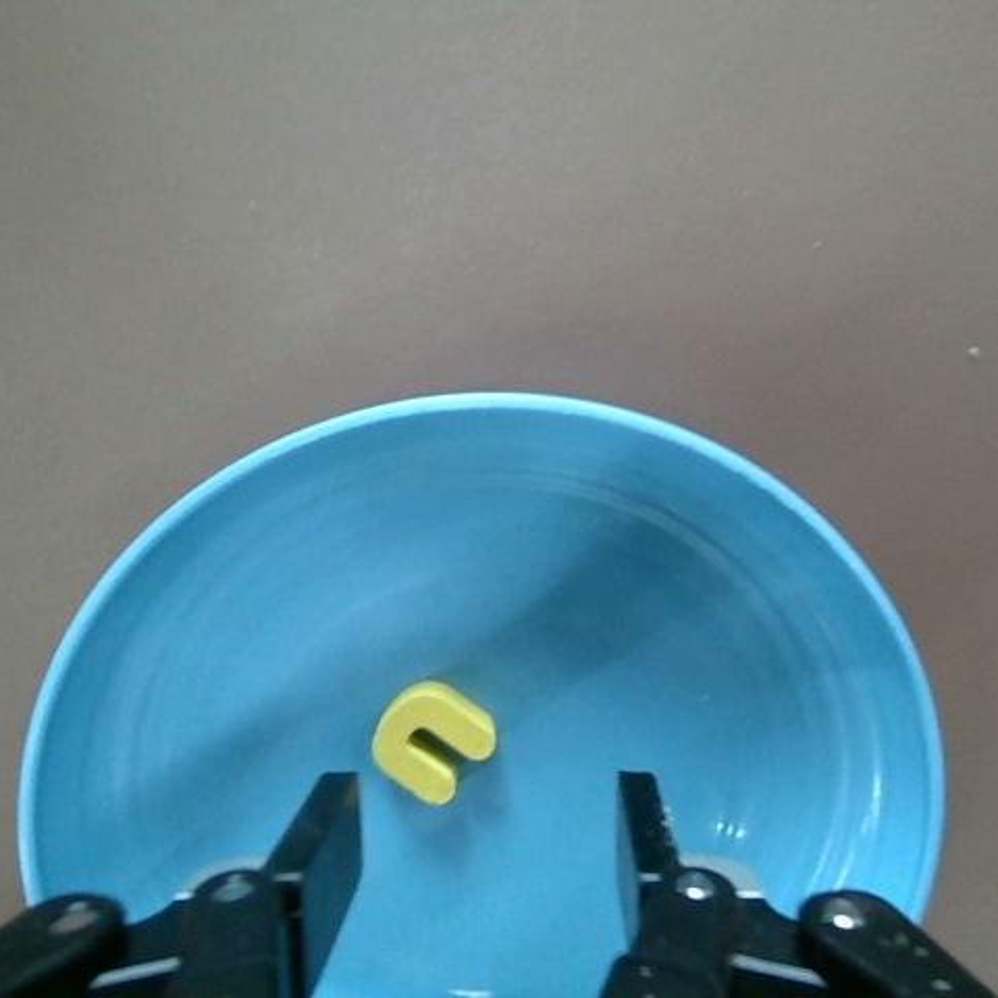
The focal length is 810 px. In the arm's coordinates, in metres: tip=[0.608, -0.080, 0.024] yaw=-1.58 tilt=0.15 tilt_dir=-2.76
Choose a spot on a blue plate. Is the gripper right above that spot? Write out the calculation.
Blue plate: at (579, 562)
Going straight down, the gripper lands at: (486, 750)
Offset right in the image ≈ 0.023 m
Offset up in the image ≈ 0.045 m
Image right, in the arm's axes = (cos(yaw), sin(yaw)) = (cos(-1.58), sin(-1.58)) = (-0.009, -1.000)
Image up, in the arm's axes = (-sin(yaw), cos(yaw)) = (1.000, -0.009)
Move = offset right × image right + offset up × image up = 0.023 × (-0.009, -1.000) + 0.045 × (1.000, -0.009) = (0.045, -0.023) m
Goal = tip + move = (0.608, -0.080) + (0.045, -0.023) = (0.653, -0.103) m
Distance to move = √(0.045² + (-0.023)²) = 0.051 m
Lined up (within 0.02 m)? 0.051 ≥ 0.02, so no
